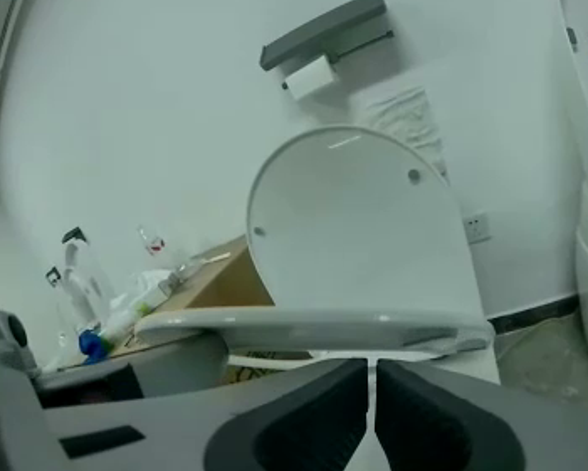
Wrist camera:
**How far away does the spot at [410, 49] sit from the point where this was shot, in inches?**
17.2 in

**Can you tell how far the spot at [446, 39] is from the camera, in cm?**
39.4 cm

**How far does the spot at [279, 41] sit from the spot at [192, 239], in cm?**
70.9 cm

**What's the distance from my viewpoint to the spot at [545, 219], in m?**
0.449 m

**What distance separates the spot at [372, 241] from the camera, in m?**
0.353 m

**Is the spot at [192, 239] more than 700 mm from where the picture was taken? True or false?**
True

